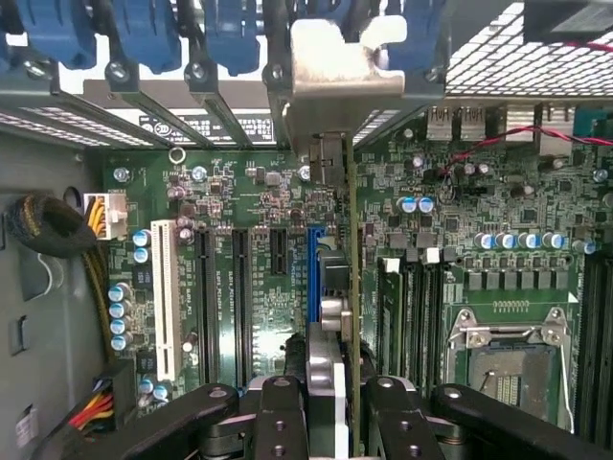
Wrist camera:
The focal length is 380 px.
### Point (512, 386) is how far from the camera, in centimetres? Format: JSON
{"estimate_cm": 22.3}

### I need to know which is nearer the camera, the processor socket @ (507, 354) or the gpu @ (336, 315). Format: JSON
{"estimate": "gpu"}

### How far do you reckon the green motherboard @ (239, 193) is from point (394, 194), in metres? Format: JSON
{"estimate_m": 0.085}

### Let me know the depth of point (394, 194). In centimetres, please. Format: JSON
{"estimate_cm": 21.1}

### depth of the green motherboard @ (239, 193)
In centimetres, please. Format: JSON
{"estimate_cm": 20.6}

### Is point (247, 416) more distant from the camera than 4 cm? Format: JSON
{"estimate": true}

